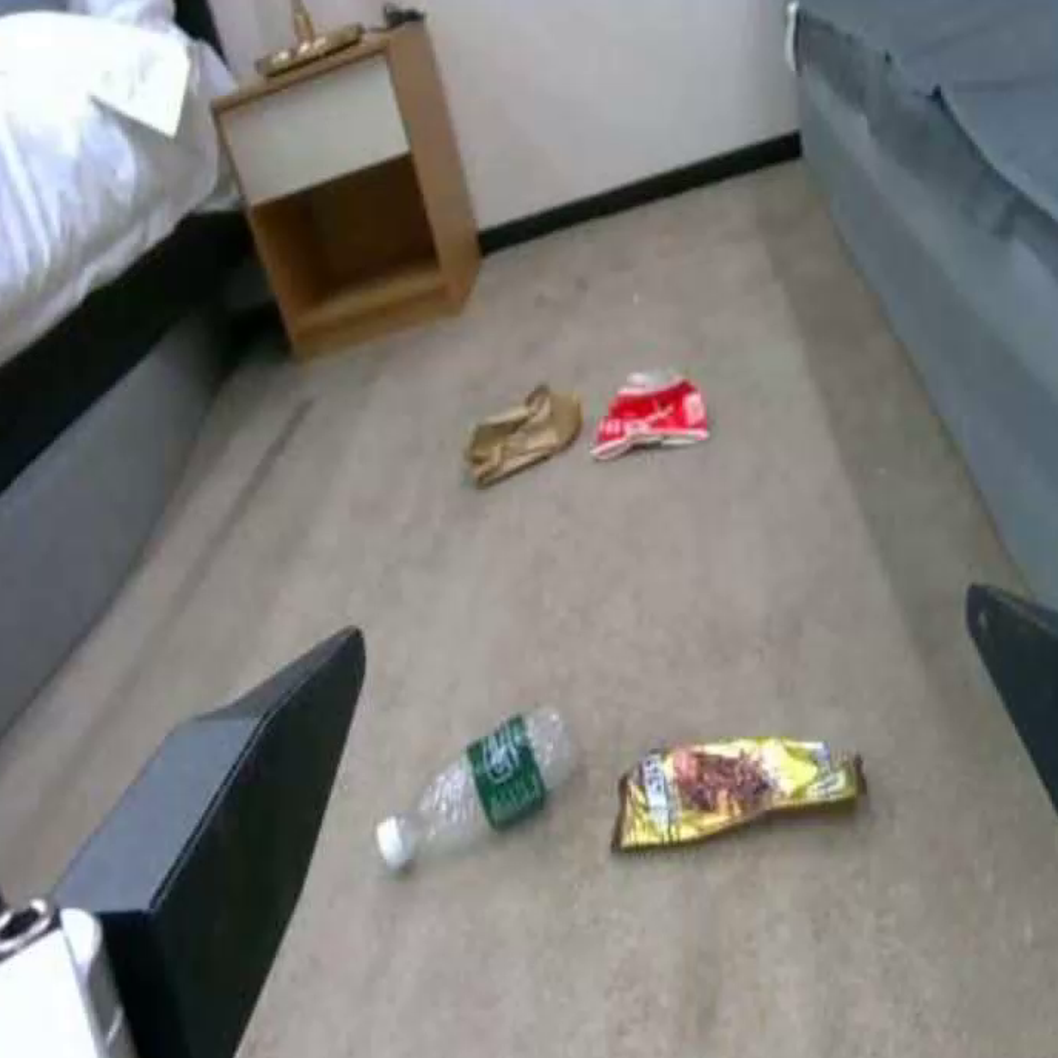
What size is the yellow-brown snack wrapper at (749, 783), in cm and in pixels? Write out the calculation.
Actual size ≈ 19.7 cm
Endpoints: (622, 805), (860, 765)
Apparent size = sqrt((860 - 622)^2 + (805 - 765)^2) = 241 px
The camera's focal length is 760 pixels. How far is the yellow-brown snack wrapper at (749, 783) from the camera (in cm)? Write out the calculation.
Depth = focal length * actual size / apparent size = 760 * 19.7 / 241 = 62.1 cm
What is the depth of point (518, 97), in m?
1.808
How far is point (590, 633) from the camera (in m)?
0.832
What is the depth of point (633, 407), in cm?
109.6
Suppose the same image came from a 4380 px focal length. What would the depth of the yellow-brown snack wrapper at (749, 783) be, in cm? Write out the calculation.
Depth = focal length * actual size / apparent size = 4380 * 19.7 / 241 = 358.0 cm
